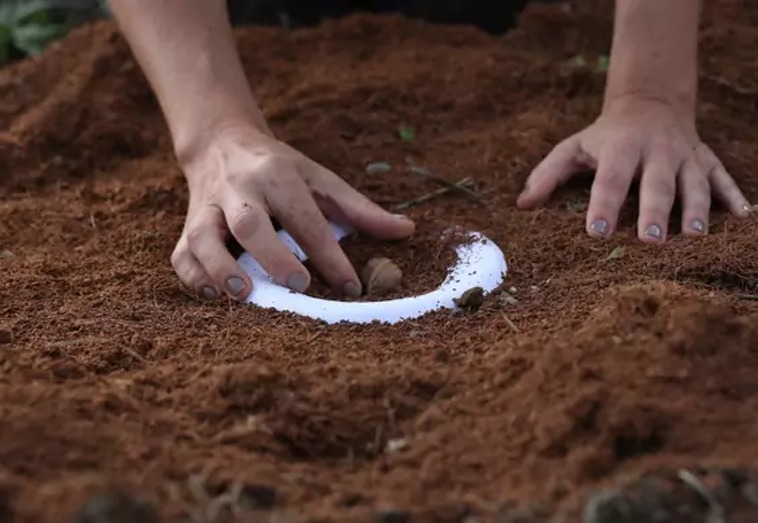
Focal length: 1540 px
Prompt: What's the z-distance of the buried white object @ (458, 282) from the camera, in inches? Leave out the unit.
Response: 33.3

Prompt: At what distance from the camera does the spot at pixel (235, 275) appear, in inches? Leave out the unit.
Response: 32.8

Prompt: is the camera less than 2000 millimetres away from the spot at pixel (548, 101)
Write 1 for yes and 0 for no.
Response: 1

